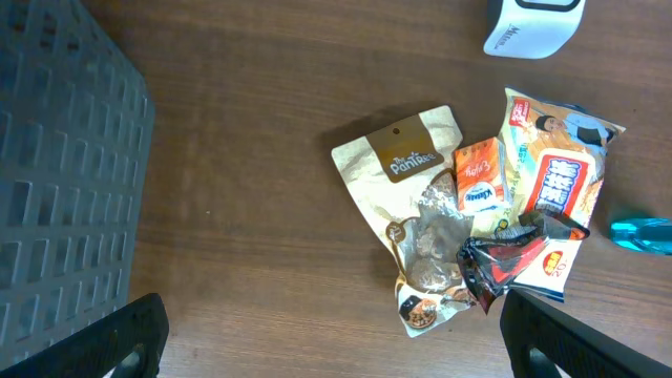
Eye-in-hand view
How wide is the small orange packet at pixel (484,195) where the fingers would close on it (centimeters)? The breadth of the small orange packet at pixel (484,195) is about 4.7 centimeters.
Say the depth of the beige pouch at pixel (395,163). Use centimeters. Along the camera's viewing axis, the beige pouch at pixel (395,163) is 36.9 centimeters out.
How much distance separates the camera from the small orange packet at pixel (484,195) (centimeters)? The small orange packet at pixel (484,195) appears at a camera distance of 35.1 centimeters.
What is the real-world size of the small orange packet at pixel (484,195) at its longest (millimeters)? The longest side of the small orange packet at pixel (484,195) is approximately 74 millimeters.
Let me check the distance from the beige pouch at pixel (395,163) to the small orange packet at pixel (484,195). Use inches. The straight-line distance between the beige pouch at pixel (395,163) and the small orange packet at pixel (484,195) is 3.8 inches.
